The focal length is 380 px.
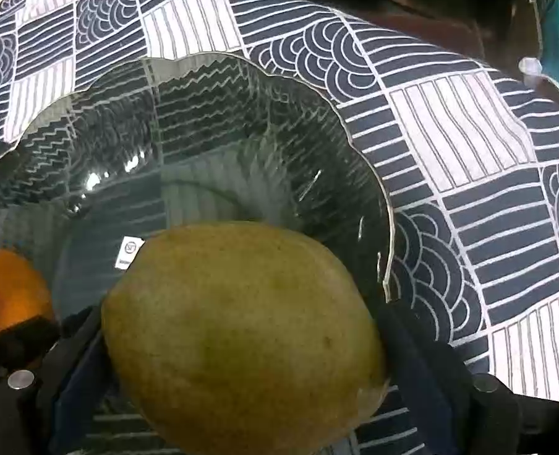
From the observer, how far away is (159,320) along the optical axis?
3.23 inches

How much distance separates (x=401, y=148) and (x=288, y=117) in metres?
0.065

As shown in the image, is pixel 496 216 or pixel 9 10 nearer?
pixel 496 216

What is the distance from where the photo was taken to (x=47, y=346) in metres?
0.138

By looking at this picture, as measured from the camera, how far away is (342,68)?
223mm

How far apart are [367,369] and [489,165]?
0.149 m

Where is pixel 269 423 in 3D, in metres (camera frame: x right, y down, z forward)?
(-0.002, 0.044, 0.078)

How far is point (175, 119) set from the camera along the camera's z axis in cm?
23.2

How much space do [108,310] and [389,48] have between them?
0.720 ft

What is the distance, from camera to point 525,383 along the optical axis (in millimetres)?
153

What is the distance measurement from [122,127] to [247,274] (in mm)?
199

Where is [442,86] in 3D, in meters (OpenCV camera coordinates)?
(0.100, -0.083, 0.205)

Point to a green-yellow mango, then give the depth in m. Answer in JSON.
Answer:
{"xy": [245, 340], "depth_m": 0.079}

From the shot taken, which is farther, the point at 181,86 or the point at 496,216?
the point at 181,86

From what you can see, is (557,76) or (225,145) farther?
(557,76)

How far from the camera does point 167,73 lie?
0.237m

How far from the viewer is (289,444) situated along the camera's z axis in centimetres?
8.1

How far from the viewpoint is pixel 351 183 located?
157 mm
